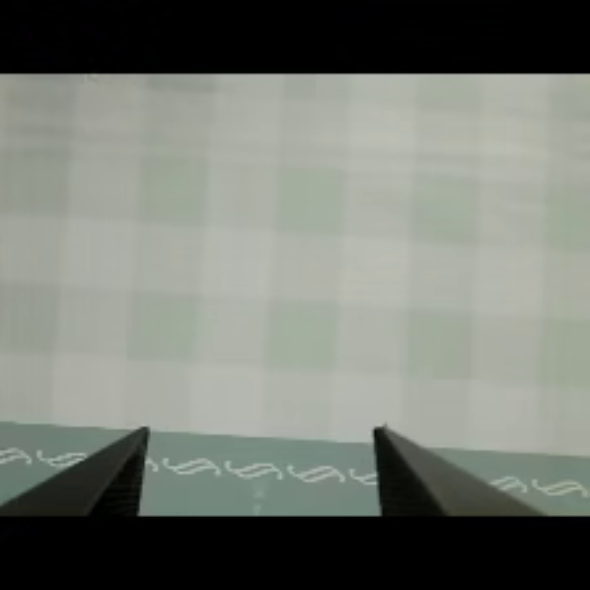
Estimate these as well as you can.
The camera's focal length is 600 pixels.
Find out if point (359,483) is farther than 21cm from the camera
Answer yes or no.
yes

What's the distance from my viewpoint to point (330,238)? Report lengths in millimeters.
Close to 356mm.

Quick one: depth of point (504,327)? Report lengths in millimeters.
Around 356mm.

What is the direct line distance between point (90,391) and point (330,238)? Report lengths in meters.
0.164m

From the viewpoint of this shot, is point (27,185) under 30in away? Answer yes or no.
yes

